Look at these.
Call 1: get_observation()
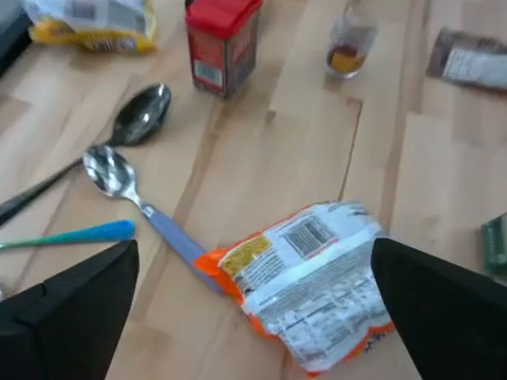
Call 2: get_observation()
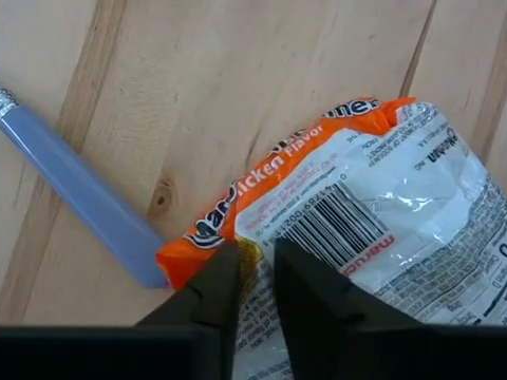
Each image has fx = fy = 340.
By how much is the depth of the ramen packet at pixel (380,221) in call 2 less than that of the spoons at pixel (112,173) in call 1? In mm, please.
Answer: 194 mm
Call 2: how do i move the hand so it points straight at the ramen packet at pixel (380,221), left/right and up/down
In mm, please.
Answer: right: 35 mm, then up: 14 mm
